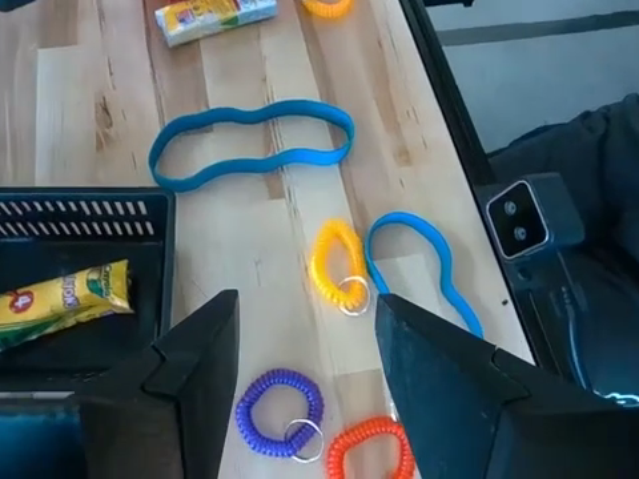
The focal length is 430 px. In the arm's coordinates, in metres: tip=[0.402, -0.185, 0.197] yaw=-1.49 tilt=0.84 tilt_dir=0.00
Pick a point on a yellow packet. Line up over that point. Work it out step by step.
Yellow packet: at (45, 306)
Spot straight below the gripper: (264, 408)
Gap right in the image ≈ -0.128 m
Gap up in the image ≈ 0.051 m
Image right, in the arm's axes = (cos(yaw), sin(yaw)) = (cos(-1.49), sin(-1.49)) = (0.081, -0.997)
Image up, in the arm's axes = (-sin(yaw), cos(yaw)) = (0.997, 0.081)
Move = gap right * image right + gap up * image up = -0.128 * (0.081, -0.997) + 0.051 * (0.997, 0.081) = (0.040, 0.132) m
Target = tip + move = (0.402, -0.185) + (0.040, 0.132) = (0.442, -0.053) m
Distance to move = sqrt(0.040^2 + 0.132^2) = 0.138 m
Already lined up (within 0.02 m)? 0.138 >= 0.02, so no
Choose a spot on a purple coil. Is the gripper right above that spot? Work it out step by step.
Purple coil: at (273, 447)
Spot straight below the gripper: (264, 408)
Gap right in the image ≈ 0.005 m
Gap up in the image ≈ -0.021 m
Image right, in the arm's axes = (cos(yaw), sin(yaw)) = (cos(-1.49), sin(-1.49)) = (0.081, -0.997)
Image up, in the arm's axes = (-sin(yaw), cos(yaw)) = (0.997, 0.081)
Move = gap right * image right + gap up * image up = 0.005 * (0.081, -0.997) + (-0.021) * (0.997, 0.081) = (-0.021, -0.007) m
Target = tip + move = (0.402, -0.185) + (-0.021, -0.007) = (0.381, -0.192) m
Distance to move = sqrt((-0.021)^2 + (-0.007)^2) = 0.022 m
Lined up (within 0.02 m)? 0.022 >= 0.02, so no
